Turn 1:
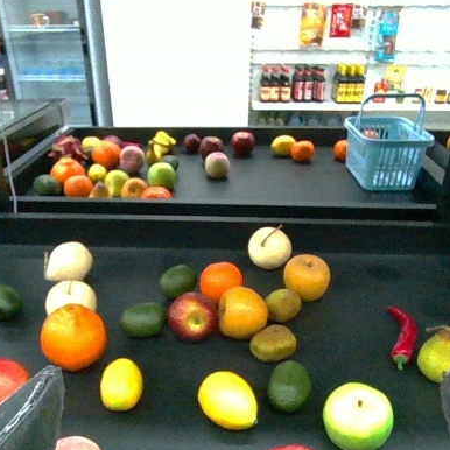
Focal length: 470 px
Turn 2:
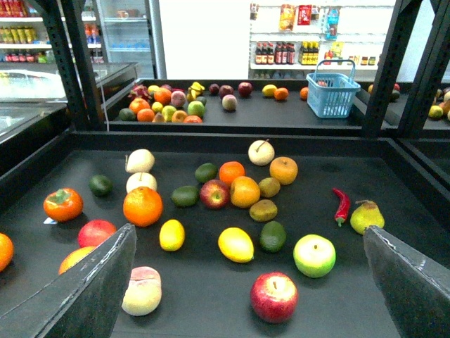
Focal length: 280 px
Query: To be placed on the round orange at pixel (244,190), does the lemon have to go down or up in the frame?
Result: Up.
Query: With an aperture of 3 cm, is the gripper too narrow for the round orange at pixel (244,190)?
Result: Yes.
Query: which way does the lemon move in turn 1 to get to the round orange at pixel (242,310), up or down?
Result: Up.
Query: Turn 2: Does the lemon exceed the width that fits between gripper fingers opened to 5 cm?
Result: Yes.
